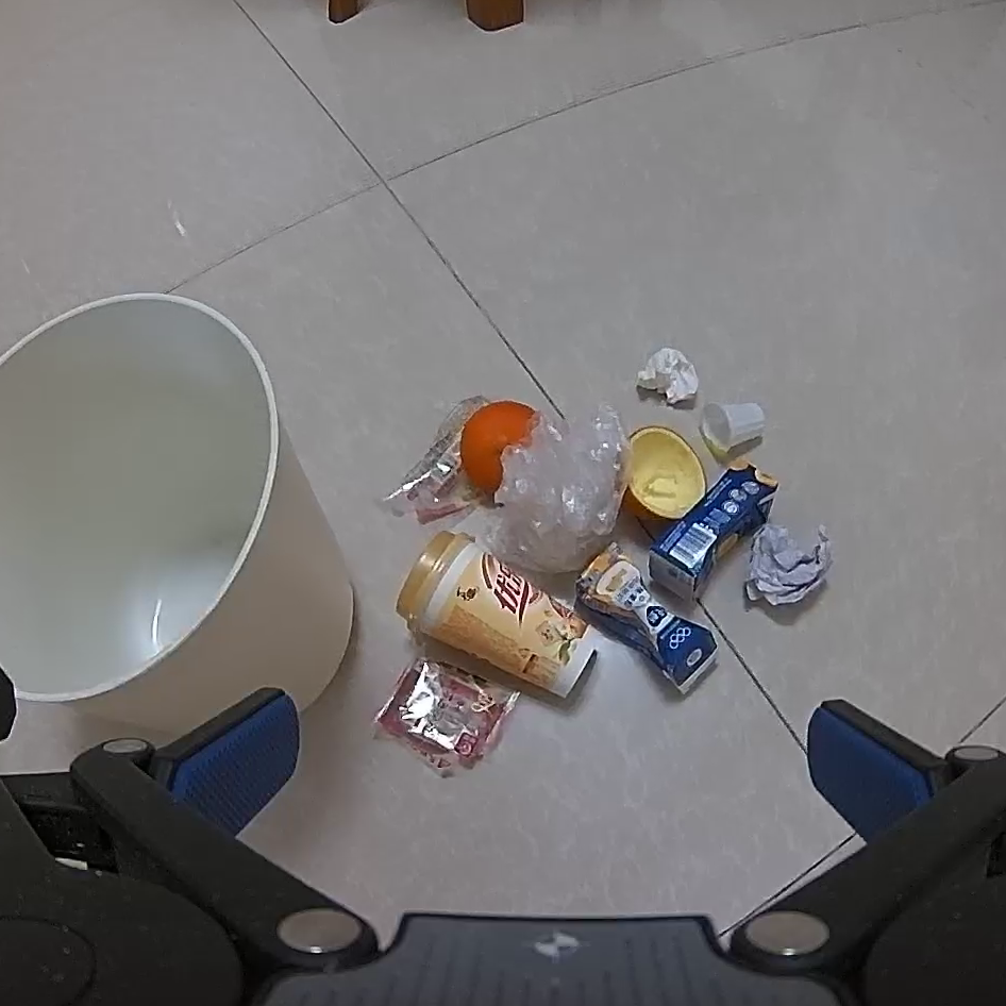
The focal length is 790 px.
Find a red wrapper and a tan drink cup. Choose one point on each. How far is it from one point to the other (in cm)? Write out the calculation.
Red wrapper: at (446, 710), depth ≈ 57.0 cm
Tan drink cup: at (493, 615), depth ≈ 53.8 cm
Gap across the image ≈ 8.5 cm
Depth gap = 57.0 − 53.8 = 3.2 cm
Total distance = √(gap across the image² + depth gap²) = √(8.5² + 3.2²) = 9.1 cm
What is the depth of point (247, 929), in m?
0.056
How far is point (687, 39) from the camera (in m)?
0.904
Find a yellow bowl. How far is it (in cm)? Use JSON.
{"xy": [666, 471], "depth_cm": 62.5}
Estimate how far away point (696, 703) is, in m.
0.580
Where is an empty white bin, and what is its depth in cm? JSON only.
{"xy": [52, 386], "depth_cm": 42.8}
